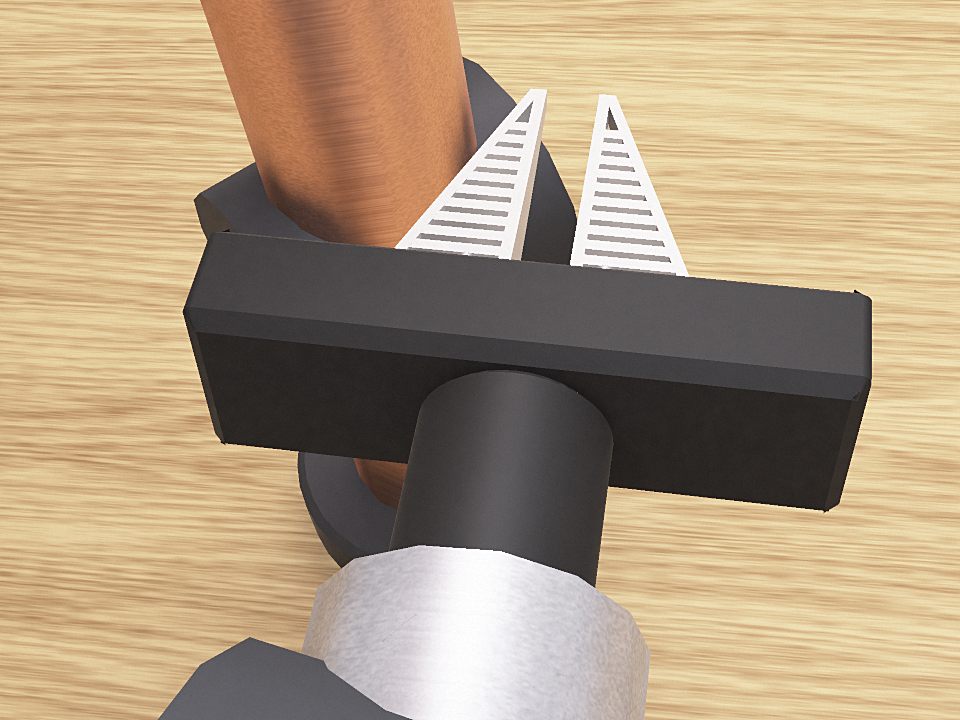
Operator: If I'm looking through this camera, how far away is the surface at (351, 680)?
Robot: Looks like 30.8 cm.
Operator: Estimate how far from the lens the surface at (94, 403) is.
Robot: The camera is 78.2 cm from the surface at (94, 403).
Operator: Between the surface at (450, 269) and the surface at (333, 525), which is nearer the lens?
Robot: It looks like the surface at (450, 269) is nearer.
